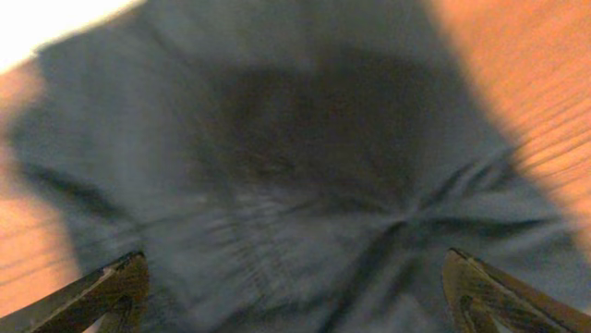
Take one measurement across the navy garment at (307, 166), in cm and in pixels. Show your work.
Real size ≈ 32.7 cm
Endpoints: (23, 166), (512, 166)
Apparent size = 512 - 23 = 489 px
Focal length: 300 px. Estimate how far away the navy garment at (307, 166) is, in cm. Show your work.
Distance from the camera = focal length · real size / apparent size = 300 · 32.7 / 489 = 20.1 cm
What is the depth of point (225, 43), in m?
0.211
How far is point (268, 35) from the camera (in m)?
0.208
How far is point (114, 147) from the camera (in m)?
0.209
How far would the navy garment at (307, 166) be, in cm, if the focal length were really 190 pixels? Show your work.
Distance from the camera = focal length · real size / apparent size = 190 · 32.7 / 489 = 12.7 cm
